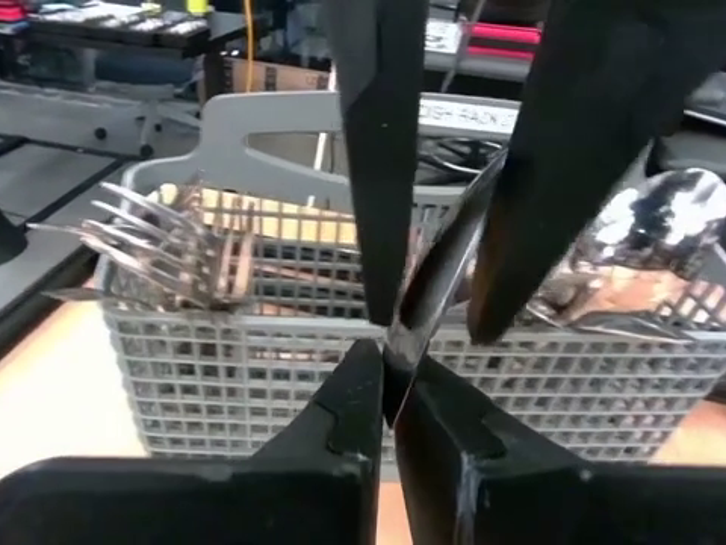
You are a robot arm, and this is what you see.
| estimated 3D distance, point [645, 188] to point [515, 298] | 6 in |
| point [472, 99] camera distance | 10 in |
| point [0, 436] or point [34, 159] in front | point [0, 436] |
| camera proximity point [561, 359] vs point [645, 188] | point [645, 188] |
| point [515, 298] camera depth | 3 in |
